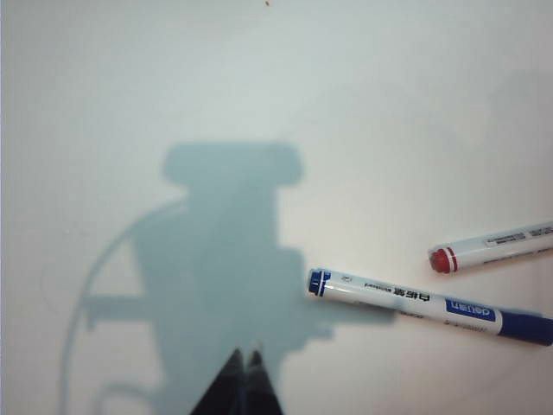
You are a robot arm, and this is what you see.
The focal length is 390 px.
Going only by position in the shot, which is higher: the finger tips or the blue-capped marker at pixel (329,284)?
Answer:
The blue-capped marker at pixel (329,284).
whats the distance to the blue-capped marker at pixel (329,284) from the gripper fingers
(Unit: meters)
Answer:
About 0.143 m.
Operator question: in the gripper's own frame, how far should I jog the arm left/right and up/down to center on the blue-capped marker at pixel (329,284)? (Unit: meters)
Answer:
Right: 0.035 m / down: 0.073 m.
